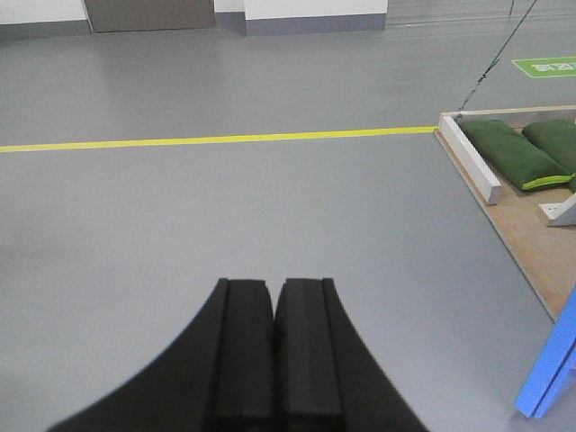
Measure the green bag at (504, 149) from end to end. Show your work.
True size ≈ 41.4 cm
Endpoints: (468, 121), (552, 187)
Size in the image = √((552 − 468)² + (187 − 121)²) = 107 px
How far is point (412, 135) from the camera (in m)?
1.92
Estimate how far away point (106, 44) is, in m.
3.18
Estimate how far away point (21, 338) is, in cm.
118.8
